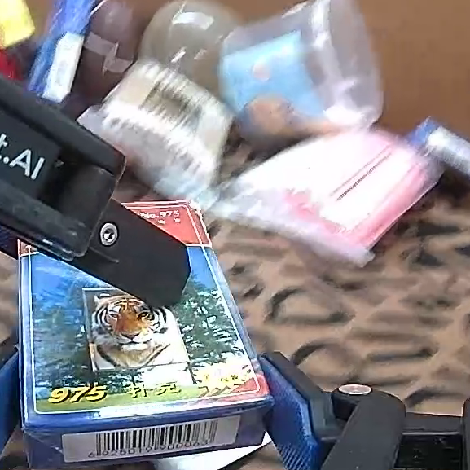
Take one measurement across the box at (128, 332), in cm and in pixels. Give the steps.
Physical size ≈ 4.9 cm
Endpoints: (21, 346), (239, 318)
Size in pixels = √((239 - 21)² + (346 - 318)²) = 220 px
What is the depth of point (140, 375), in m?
0.121
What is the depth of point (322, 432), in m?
0.096
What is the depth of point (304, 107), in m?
0.379
